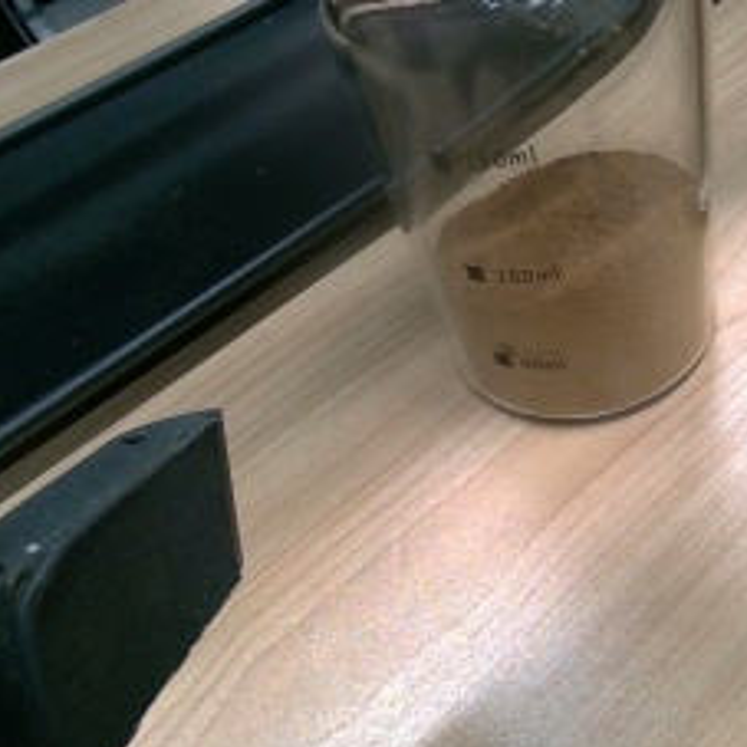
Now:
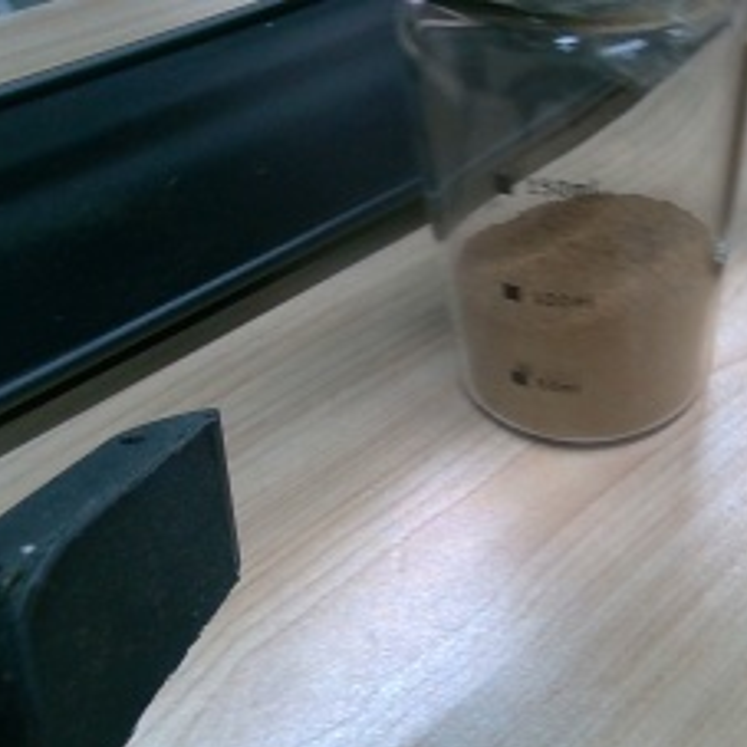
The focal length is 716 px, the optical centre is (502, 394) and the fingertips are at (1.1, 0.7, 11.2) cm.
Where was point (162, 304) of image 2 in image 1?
[170, 315]
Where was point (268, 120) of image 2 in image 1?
[265, 119]
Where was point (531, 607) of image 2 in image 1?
[531, 594]
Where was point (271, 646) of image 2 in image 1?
[279, 649]
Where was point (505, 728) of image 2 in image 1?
[505, 722]
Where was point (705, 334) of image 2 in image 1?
[701, 291]
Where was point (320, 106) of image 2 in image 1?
[313, 98]
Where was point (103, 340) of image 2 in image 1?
[116, 357]
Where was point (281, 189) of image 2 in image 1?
[278, 187]
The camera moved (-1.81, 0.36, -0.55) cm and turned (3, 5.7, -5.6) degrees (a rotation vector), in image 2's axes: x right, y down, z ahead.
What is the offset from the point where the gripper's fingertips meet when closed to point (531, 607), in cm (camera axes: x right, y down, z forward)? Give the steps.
Same point in image 1: (531, 594)
Lens distortion: small
Corrected for the turn = (531, 594) rotated by (-3, -5.7, 5.6) degrees = (438, 634)
Shift in x = 438 − 531 = -93 px
Pixels from centre = 438 − 502 = -64 px
Depth = (focal length × move right − pixels from centre × move ahead) ÷ shift = (716 × (-1.81) − (-64) × (-0.55)) ÷ (-93) = (-1295.96 − 35.2) ÷ (-93) = -1331.16 ÷ (-93) = 14.3 cm
Right of the camera = (x − centre x) × depth ÷ focal length = (531 − 502) × 14.3 ÷ 716 = 0.6 cm
Down from the camera = (y − centre y) × depth ÷ focal length = (607 − 394) × 14.3 ÷ 716 = 4.3 cm
From the fingertips = (right, down, depth) − fingertips = (0.6, 4.3, 14.3) − (1.1, 0.7, 11.2) = (-0.5, 3.6, 3.1) cm
Between the fingers? no
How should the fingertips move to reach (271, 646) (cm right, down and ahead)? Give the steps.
Same point in image 1: (279, 649)
Lens distortion: small
Corrected for the turn = (279, 649) rotated by (-3, -5.7, 5.6) degrees = (165, 675)
Shift in x = 165 − 271 = -106 px
Pixels from centre = 165 − 502 = -337 px
Depth = (focal length × move right − pixels from centre × move ahead) ÷ shift = (716 × (-1.81) − (-337) × (-0.55)) ÷ (-106) = (-1295.96 − 185.35) ÷ (-106) = -1481.31 ÷ (-106) = 14.0 cm
Right of the camera = (x − centre x) × depth ÷ focal length = (271 − 502) × 14.0 ÷ 716 = -4.5 cm
Down from the camera = (y − centre y) × depth ÷ focal length = (646 − 394) × 14.0 ÷ 716 = 4.9 cm
From the fingertips = (right, down, depth) − fingertips = (-4.5, 4.9, 14.0) − (1.1, 0.7, 11.2) = (-5.6, 4.2, 2.8) cm
Between the fingers? no
